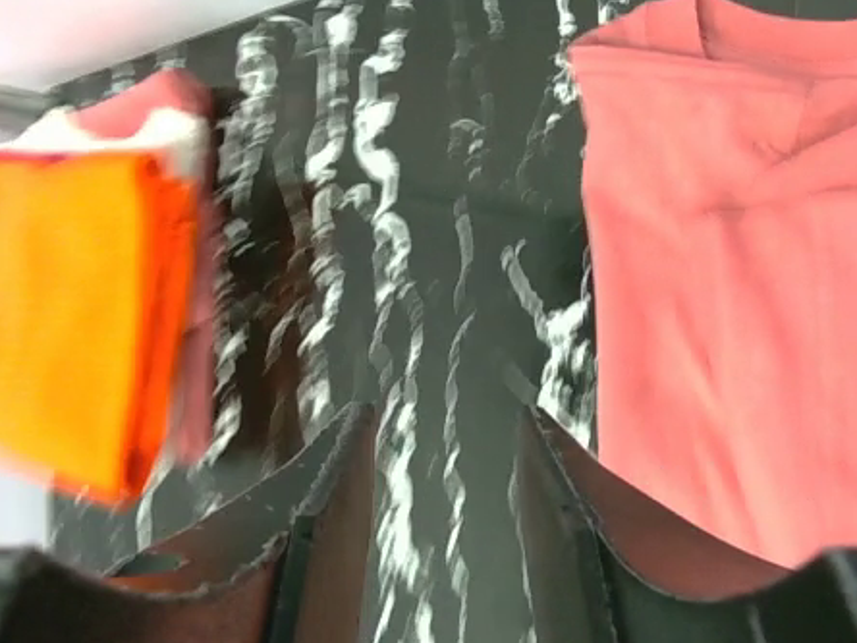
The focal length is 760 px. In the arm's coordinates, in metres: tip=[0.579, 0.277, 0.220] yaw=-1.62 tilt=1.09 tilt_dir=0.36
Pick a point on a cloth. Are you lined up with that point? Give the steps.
Cloth: at (51, 304)
Going straight down, the gripper lands at: (731, 399)
Error right in the picture ~ -0.378 m
Error up in the picture ~ 0.056 m
Picture right, in the arm's axes = (cos(yaw), sin(yaw)) = (cos(-1.62), sin(-1.62)) = (-0.049, -0.999)
Picture up, in the arm's axes = (-sin(yaw), cos(yaw)) = (0.999, -0.049)
Move = error right * picture right + error up * picture up = -0.378 * (-0.049, -0.999) + 0.056 * (0.999, -0.049) = (0.074, 0.375) m
Target = tip + move = (0.579, 0.277) + (0.074, 0.375) = (0.653, 0.652) m
Distance to move = sqrt(0.074**2 + 0.375**2) = 0.382 m
Lined up (within 0.02 m)? 0.382 >= 0.02, so no
